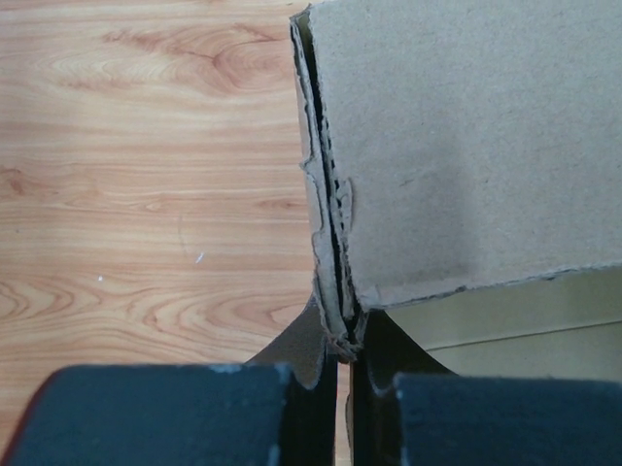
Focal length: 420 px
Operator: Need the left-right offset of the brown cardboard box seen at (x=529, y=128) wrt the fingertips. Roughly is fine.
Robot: My estimate is 0.03m right.
